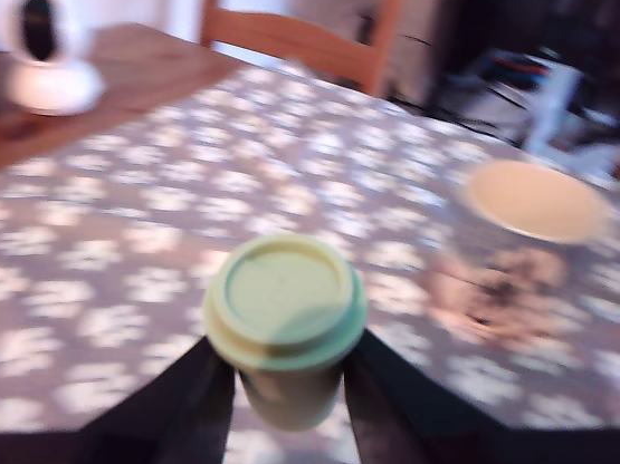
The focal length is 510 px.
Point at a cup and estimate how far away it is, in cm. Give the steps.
Pixel: (286, 301)
Opposite edges: (204, 297), (347, 353)
Span in the image = sqrt((347 - 204)**2 + (353 - 297)**2) = 154 px
True span ~ 3.1 cm
Distance = focal length * true span / span in the image = 510 * 3.1 / 154 = 10.3 cm
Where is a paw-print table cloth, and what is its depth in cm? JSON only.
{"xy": [59, 270], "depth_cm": 33.3}
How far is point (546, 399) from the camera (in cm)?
27.3
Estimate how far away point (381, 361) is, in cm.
10.2
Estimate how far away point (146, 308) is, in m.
0.310
